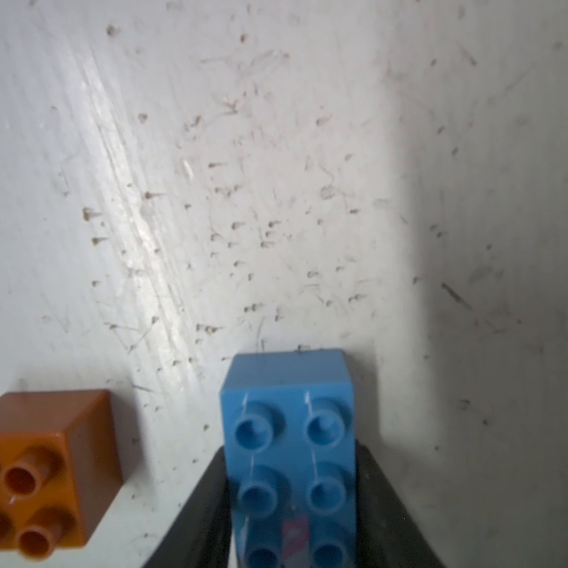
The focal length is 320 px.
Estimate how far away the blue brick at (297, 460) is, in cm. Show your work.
Physical size ≈ 3.1 cm
Opposite edges: (226, 463), (354, 458)
Apparent size = √((354 − 226)² + (463 − 458)²) = 128 px
Distance = focal length × physical size ÷ apparent size = 320 × 3.1 ÷ 128 = 7.8 cm
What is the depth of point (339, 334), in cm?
9.2
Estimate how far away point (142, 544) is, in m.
0.10
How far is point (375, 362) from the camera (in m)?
0.09
